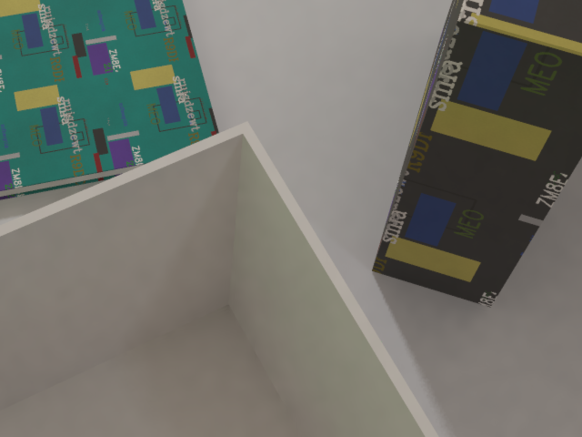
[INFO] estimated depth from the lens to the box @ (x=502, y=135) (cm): 46.5
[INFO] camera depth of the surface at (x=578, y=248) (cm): 62.0
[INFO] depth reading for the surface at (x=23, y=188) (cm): 60.4
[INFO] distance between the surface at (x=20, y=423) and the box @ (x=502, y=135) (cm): 26.7
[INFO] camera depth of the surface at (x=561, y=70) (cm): 42.0
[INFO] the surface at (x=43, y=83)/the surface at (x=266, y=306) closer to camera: surface at (x=266, y=306)
